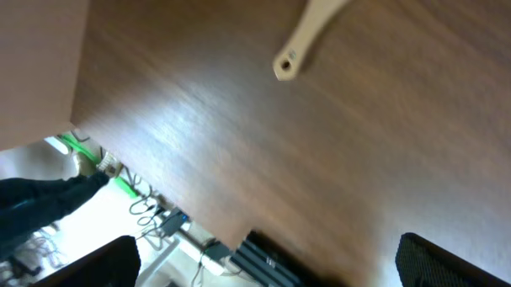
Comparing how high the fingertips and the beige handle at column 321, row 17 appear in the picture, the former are lower.
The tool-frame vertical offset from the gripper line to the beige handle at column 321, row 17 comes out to 7.4 centimetres up.
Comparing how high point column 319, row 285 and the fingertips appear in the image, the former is lower.
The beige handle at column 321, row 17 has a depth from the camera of 25.5 centimetres.
